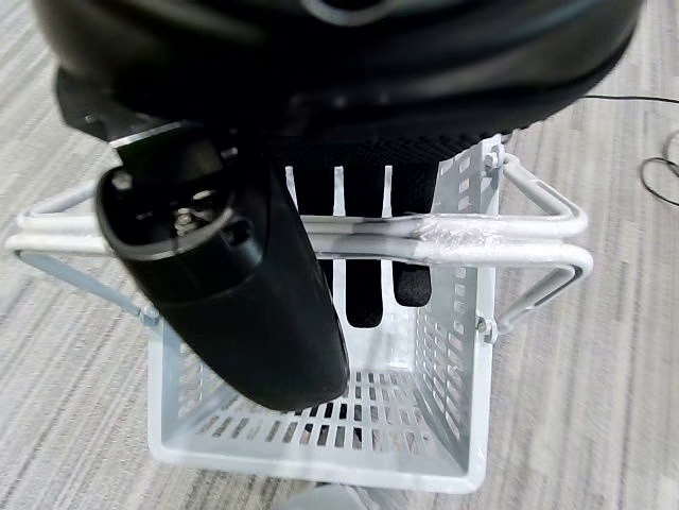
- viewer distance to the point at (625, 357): 62.5 centimetres
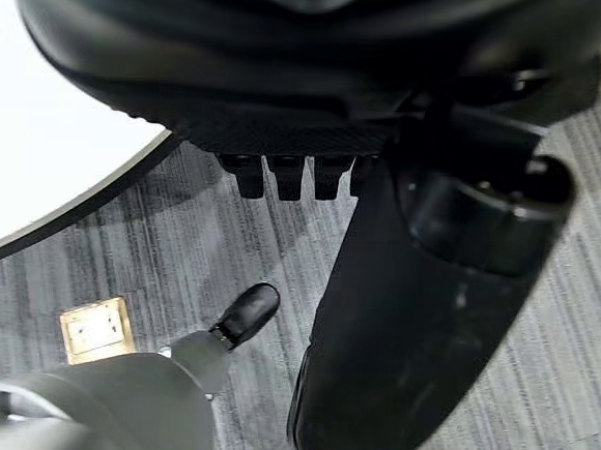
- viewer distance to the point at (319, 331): 6.9 centimetres
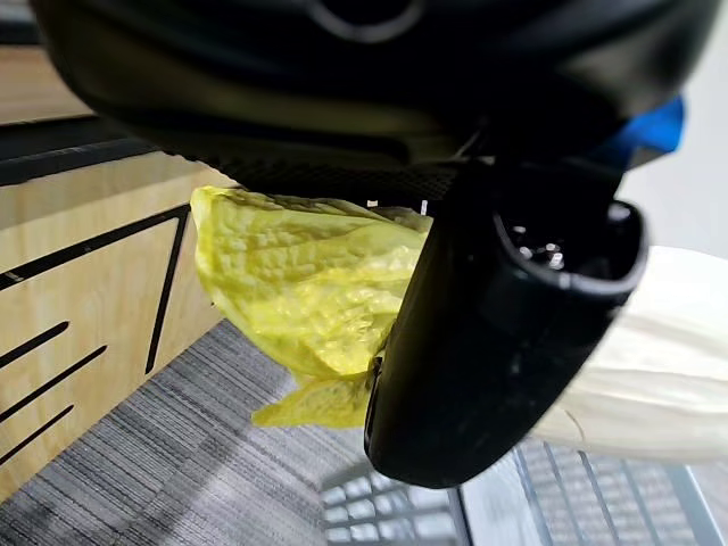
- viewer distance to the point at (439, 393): 6.3 centimetres
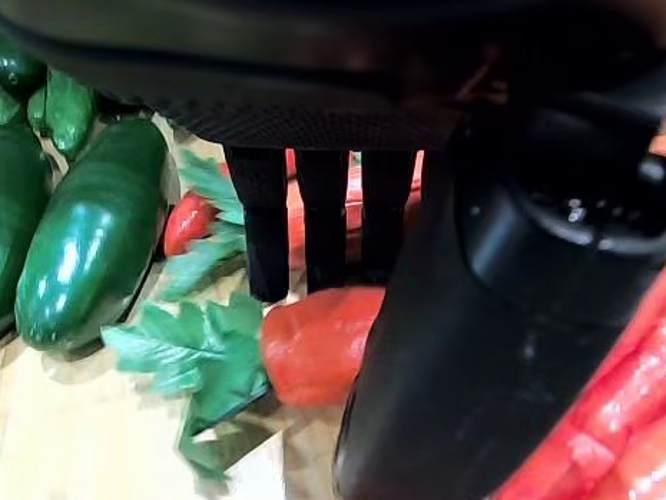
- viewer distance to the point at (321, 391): 13.0 centimetres
